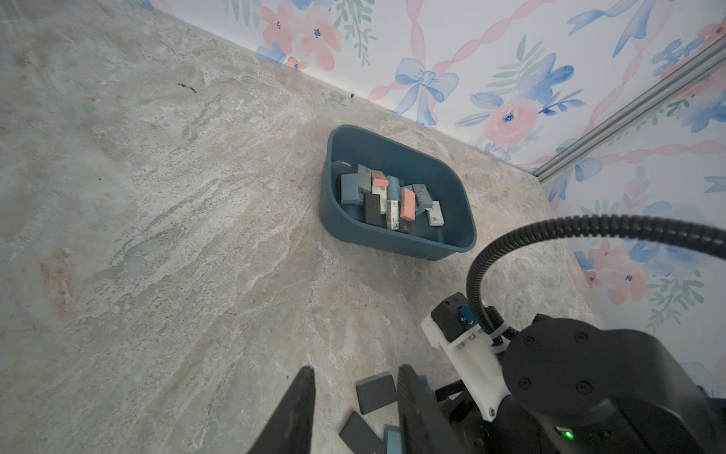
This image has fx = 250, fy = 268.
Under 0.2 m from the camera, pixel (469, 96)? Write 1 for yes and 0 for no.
0
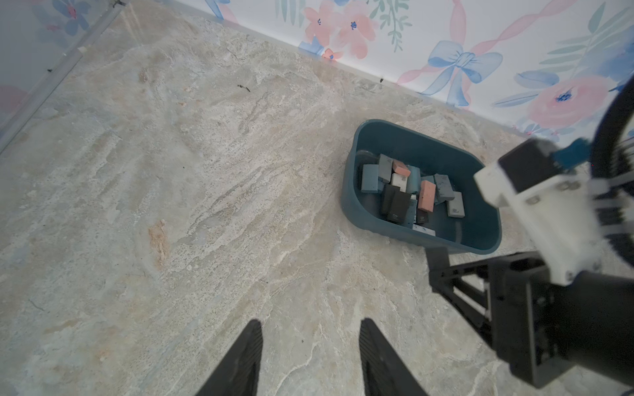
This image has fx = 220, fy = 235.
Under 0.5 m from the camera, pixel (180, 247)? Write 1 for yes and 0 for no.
1
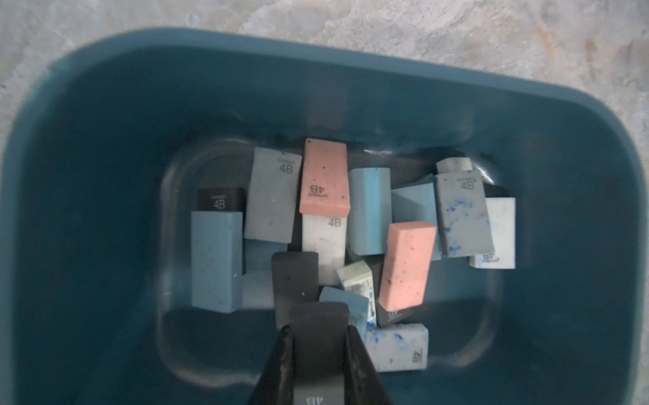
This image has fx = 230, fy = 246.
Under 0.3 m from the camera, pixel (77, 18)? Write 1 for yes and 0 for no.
1
